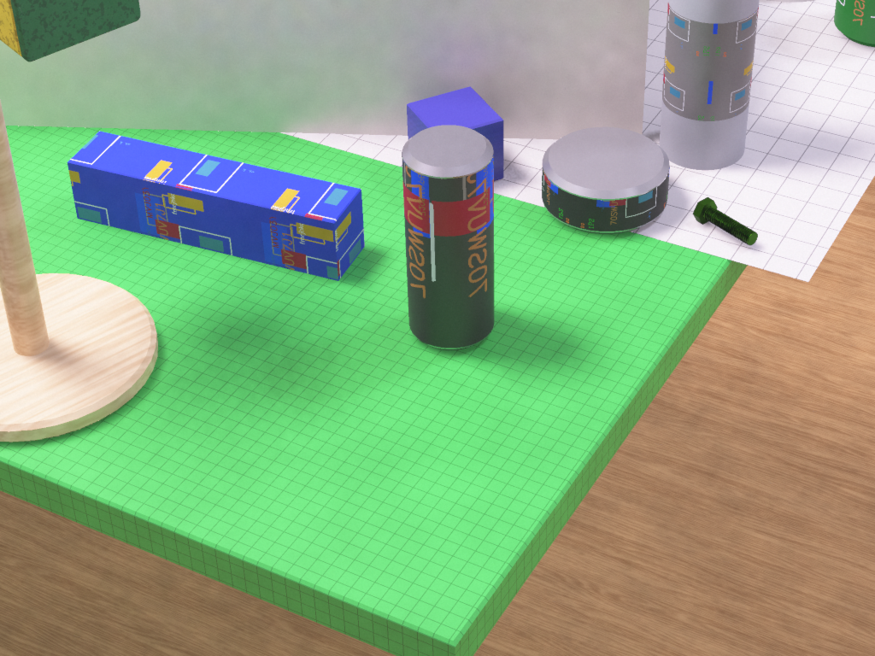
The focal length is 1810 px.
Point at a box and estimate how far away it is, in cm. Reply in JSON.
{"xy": [219, 204], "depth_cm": 116.6}
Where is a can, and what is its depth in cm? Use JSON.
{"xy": [449, 236], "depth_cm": 104.9}
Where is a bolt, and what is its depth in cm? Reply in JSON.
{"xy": [723, 221], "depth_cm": 118.8}
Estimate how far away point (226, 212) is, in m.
1.17
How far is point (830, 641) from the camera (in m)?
2.13
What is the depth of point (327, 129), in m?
1.30
